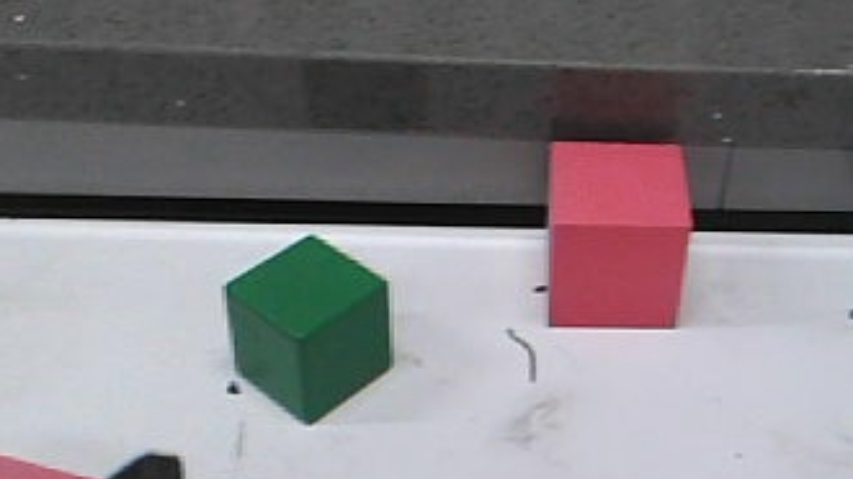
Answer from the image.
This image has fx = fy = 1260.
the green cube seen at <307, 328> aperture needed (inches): 2.9
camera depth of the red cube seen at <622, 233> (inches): 20.8
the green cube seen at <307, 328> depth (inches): 19.1
